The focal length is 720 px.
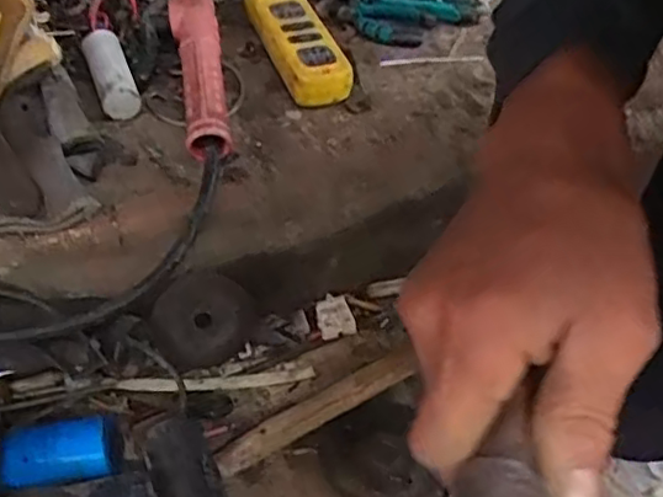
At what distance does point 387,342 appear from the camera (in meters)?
0.688

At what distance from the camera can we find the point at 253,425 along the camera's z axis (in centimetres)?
61.7

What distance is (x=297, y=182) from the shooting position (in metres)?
0.645

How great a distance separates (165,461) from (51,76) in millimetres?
340

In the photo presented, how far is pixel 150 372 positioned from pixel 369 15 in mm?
437

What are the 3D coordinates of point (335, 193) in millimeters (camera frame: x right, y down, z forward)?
(4, -49, 648)

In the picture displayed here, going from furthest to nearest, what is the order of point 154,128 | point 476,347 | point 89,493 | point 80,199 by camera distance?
point 154,128
point 80,199
point 89,493
point 476,347

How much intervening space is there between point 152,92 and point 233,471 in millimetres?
359

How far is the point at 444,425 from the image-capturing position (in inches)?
9.15

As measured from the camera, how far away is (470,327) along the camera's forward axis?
228 millimetres

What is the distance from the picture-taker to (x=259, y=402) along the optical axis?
2.086 ft

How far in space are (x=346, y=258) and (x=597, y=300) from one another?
1.475 ft

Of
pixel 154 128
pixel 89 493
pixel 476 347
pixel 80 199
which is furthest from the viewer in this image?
pixel 154 128

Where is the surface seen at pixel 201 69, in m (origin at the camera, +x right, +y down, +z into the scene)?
(-0.115, -0.159, 0.636)

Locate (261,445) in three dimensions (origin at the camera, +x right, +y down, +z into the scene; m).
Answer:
(-0.057, 0.162, 0.580)

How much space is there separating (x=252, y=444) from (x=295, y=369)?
99 mm

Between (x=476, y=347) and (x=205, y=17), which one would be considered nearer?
(x=476, y=347)

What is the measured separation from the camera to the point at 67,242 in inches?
22.89

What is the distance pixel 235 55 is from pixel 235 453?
39.8cm

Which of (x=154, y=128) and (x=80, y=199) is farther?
(x=154, y=128)

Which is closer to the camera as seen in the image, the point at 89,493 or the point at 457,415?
the point at 457,415

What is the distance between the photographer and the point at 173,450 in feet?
1.834

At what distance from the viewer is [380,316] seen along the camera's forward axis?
2.316 ft
